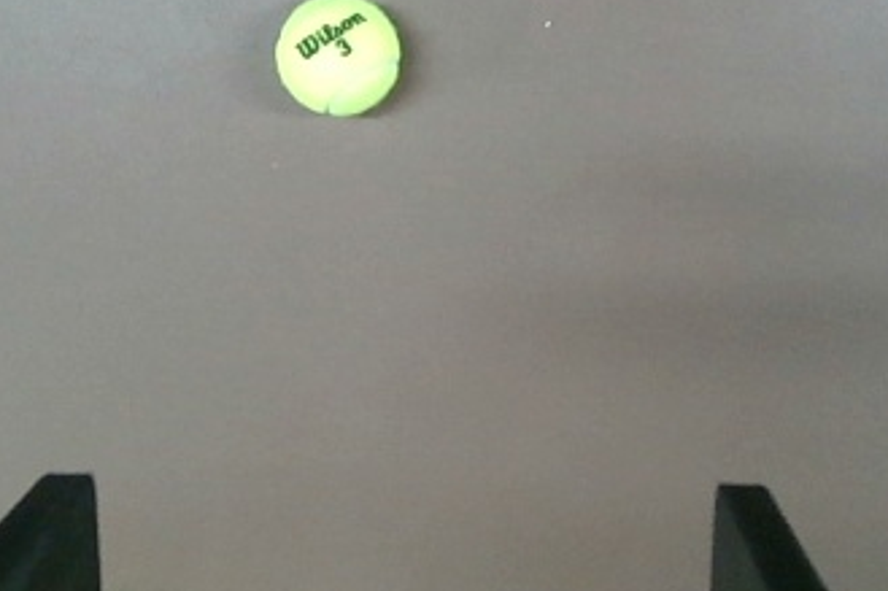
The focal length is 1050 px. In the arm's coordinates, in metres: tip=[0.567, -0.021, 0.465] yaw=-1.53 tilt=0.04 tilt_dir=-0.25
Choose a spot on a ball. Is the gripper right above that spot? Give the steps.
Ball: pixel (341, 55)
Going straight down, the gripper lands at: (448, 213)
Offset right in the image ≈ -0.055 m
Offset up in the image ≈ 0.092 m
Image right, in the arm's axes = (cos(yaw), sin(yaw)) = (cos(-1.53), sin(-1.53)) = (0.041, -0.999)
Image up, in the arm's axes = (-sin(yaw), cos(yaw)) = (0.999, 0.041)
Move = offset right × image right + offset up × image up = -0.055 × (0.041, -0.999) + 0.092 × (0.999, 0.041) = (0.090, 0.059) m
Target = tip + move = (0.567, -0.021) + (0.090, 0.059) = (0.657, 0.038) m
Length of the move = √(0.090² + 0.059²) = 0.108 m
Lined up (within 0.02 m)? 0.108 ≥ 0.02, so no
